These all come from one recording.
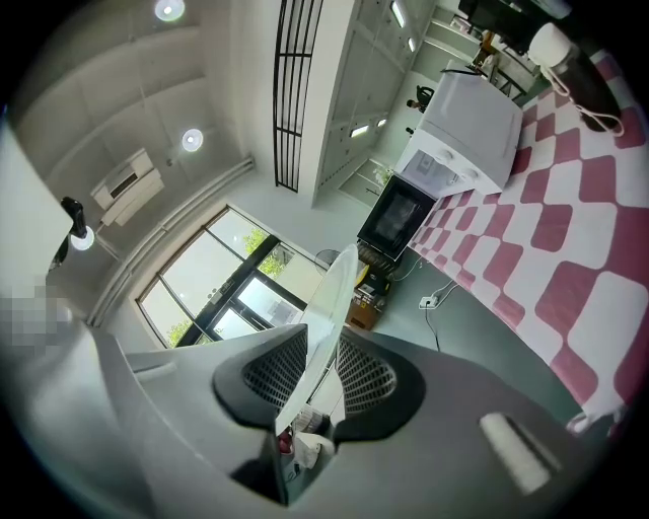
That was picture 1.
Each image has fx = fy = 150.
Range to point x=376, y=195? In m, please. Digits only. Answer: 4.61
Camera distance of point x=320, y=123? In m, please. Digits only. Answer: 2.15
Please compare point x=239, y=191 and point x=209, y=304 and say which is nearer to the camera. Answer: point x=209, y=304
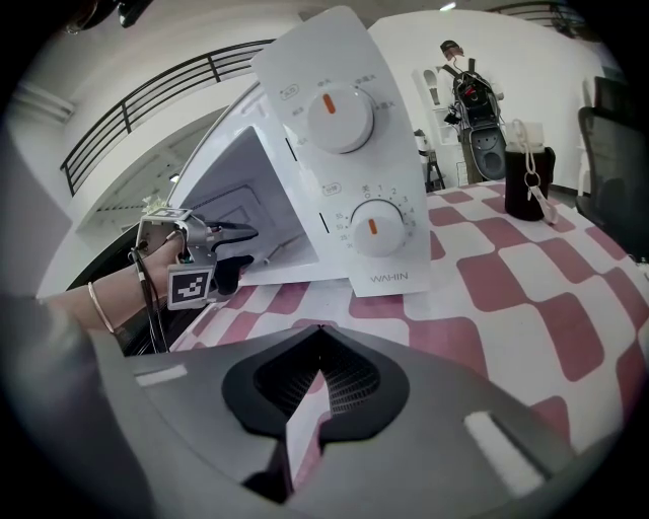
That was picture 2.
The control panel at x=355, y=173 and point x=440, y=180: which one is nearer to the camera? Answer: control panel at x=355, y=173
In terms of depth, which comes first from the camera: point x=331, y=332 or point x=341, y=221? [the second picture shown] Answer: point x=331, y=332
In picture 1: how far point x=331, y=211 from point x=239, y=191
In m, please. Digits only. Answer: 2.67
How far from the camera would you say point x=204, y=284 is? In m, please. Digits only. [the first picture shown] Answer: 3.01
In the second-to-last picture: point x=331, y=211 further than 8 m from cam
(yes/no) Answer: no
